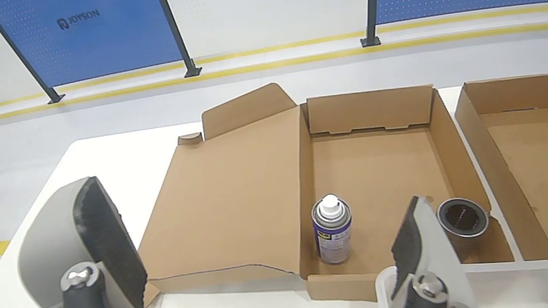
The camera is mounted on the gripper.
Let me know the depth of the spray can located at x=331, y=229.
It's 32.5cm away.
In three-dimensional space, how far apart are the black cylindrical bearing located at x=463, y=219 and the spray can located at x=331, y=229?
About 15.2cm, straight-line.
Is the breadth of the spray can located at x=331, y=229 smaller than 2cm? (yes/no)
no
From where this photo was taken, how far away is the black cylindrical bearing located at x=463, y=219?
About 33.0cm.
